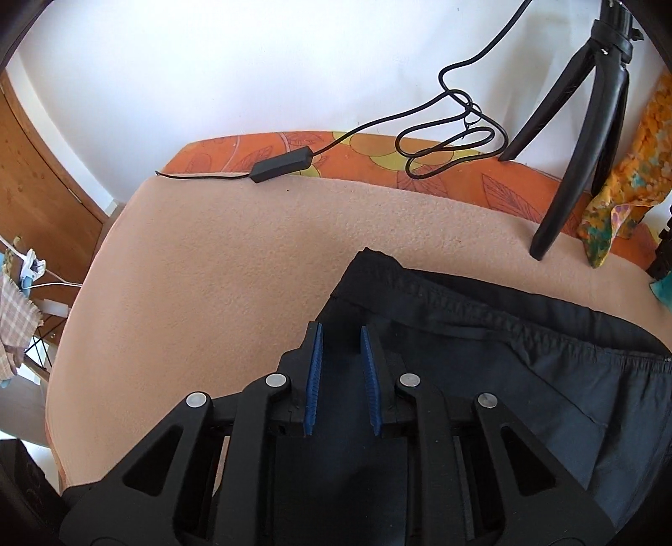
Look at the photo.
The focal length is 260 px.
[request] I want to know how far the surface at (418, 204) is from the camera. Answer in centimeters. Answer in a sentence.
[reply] In this image, the depth of the surface at (418, 204) is roughly 18.7 centimeters.
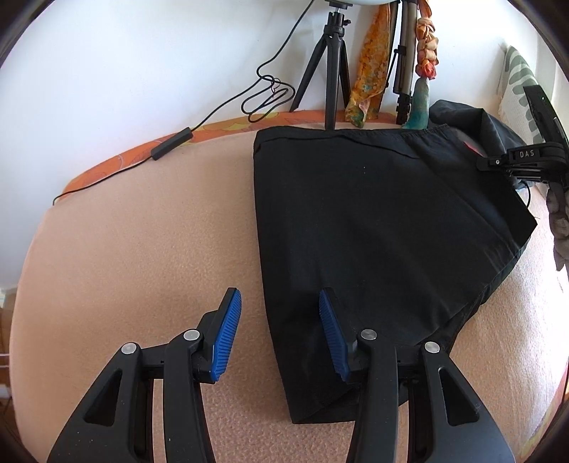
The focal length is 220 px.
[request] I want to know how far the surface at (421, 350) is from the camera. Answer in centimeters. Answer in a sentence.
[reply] In this image, the depth of the surface at (421, 350) is roughly 6.2 centimeters.
